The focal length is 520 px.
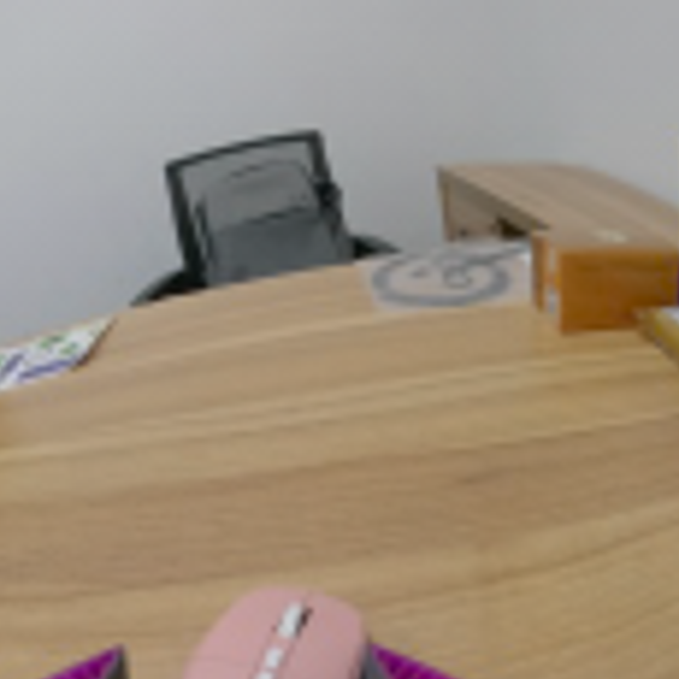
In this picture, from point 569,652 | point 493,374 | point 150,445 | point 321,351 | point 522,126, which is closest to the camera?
point 569,652

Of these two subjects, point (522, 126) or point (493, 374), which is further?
point (522, 126)

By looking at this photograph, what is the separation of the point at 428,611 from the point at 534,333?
296mm

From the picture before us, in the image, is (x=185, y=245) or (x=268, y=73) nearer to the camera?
(x=185, y=245)

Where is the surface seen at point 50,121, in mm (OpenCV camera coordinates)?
(-934, -830, 1490)

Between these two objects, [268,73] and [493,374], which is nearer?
[493,374]

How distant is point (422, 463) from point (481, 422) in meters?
0.058

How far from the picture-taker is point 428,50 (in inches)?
60.37

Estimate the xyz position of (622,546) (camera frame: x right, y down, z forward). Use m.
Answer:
(0.158, 0.096, 0.229)

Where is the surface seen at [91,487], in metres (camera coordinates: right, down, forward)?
(-0.176, 0.102, 0.328)

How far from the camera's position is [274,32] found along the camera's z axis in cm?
147.8

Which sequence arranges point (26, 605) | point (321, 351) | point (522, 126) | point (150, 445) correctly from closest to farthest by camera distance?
point (26, 605), point (150, 445), point (321, 351), point (522, 126)

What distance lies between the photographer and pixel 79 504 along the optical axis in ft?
1.025

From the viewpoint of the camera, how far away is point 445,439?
327 millimetres

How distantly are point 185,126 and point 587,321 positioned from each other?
1.513 meters

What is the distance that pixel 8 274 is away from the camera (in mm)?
1678

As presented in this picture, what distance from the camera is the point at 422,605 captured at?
218 mm

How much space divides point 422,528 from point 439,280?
36.5 centimetres

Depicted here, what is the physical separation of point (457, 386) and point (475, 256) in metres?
0.305

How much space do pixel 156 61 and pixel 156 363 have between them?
1432mm

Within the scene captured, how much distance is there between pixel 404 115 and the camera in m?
1.628

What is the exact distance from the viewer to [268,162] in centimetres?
124.4

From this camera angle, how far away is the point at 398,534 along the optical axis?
26.0 centimetres
